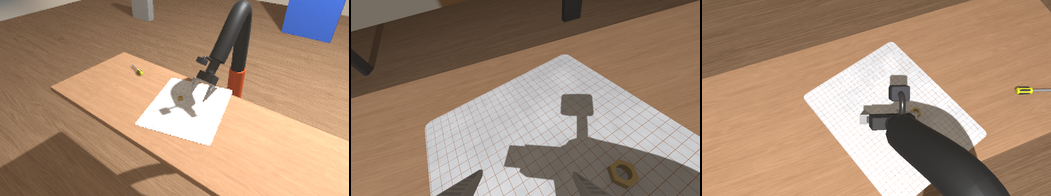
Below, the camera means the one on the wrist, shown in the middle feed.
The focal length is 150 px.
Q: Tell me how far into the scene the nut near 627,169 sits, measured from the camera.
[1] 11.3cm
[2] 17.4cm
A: 2
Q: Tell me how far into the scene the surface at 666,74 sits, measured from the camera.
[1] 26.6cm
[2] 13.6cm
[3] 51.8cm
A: 1
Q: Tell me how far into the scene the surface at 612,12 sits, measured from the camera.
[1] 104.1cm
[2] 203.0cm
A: 2
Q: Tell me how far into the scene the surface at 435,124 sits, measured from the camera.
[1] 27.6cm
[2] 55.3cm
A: 1
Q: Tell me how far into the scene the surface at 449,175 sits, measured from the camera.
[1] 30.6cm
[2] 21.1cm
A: 2
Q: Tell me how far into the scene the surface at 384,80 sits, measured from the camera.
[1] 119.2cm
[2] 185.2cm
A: 2
